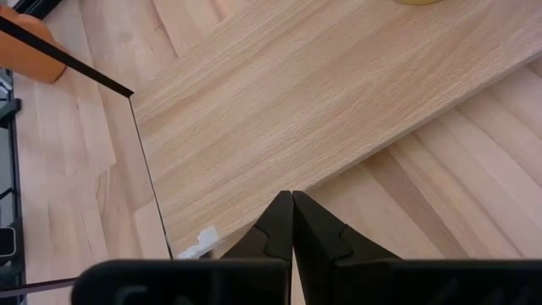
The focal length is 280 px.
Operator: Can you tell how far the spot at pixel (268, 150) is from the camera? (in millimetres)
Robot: 225 millimetres
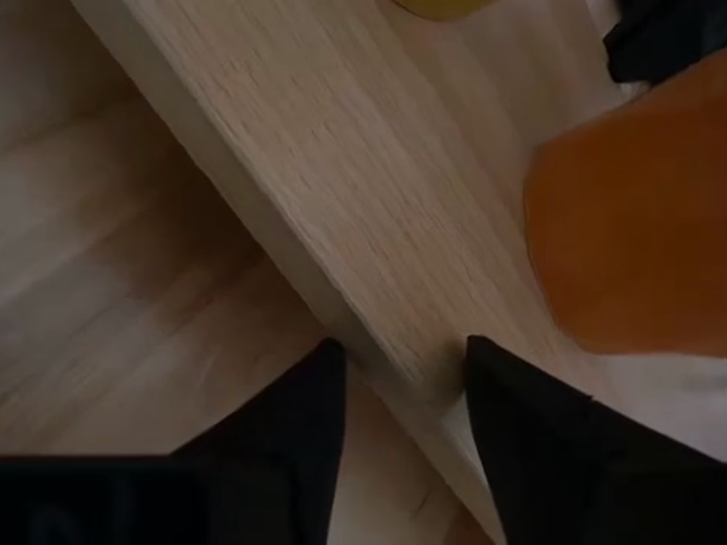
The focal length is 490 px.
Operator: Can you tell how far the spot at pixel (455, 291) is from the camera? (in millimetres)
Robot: 117 millimetres
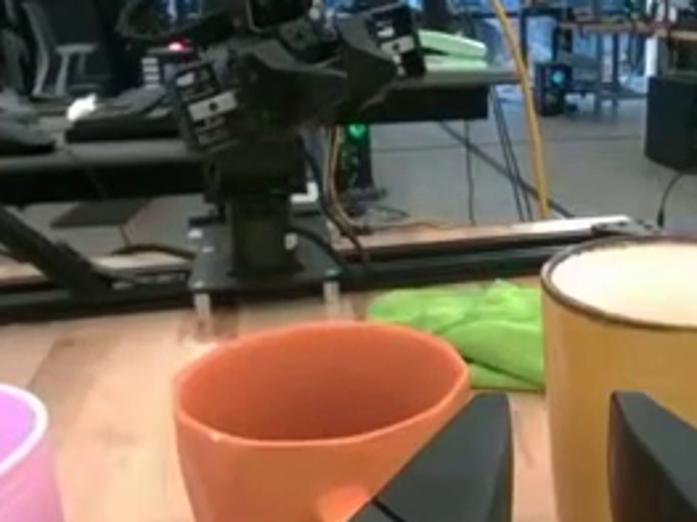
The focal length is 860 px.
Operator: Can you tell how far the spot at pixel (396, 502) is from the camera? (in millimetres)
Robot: 75 millimetres
